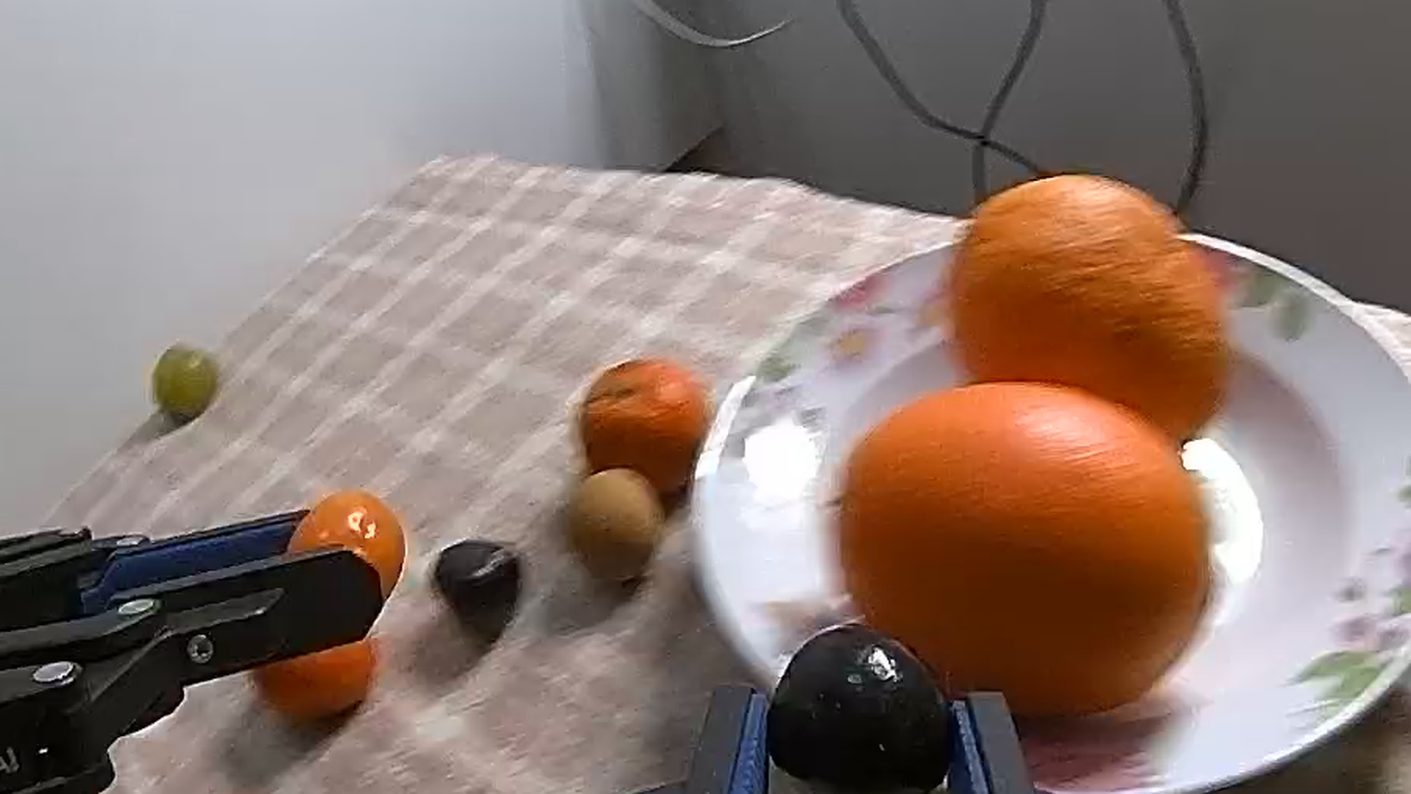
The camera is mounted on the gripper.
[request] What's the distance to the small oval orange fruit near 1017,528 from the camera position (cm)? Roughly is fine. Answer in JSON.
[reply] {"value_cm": 16}
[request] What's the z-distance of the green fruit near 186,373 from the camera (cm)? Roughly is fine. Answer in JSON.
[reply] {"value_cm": 36}
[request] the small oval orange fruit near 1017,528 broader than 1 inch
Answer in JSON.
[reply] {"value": true}
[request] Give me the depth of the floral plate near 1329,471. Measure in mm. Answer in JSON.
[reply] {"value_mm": 214}
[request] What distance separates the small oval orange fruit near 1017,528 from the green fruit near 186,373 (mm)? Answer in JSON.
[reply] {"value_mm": 381}
